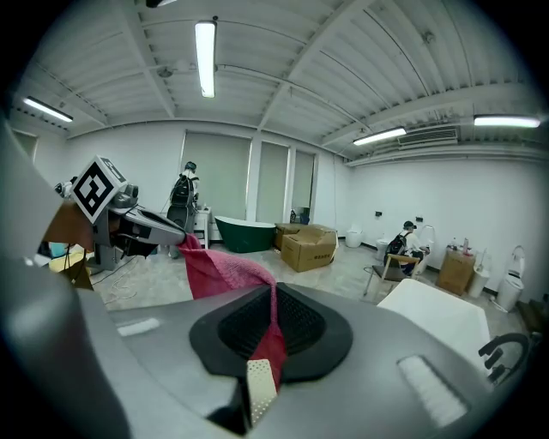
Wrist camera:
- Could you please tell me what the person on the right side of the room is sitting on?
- A chair
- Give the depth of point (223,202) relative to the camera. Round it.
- approx. 300 cm
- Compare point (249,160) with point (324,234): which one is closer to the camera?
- point (324,234)
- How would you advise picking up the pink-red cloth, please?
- Pinch a loose fold and lift gently.
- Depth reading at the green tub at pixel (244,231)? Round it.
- approx. 241 cm
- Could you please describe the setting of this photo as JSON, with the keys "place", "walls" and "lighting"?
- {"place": "indoor room", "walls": "white", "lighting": "ceiling tube lights"}
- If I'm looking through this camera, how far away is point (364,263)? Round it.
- approx. 237 cm
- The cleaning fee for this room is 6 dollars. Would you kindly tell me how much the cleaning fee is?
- 6 dollars
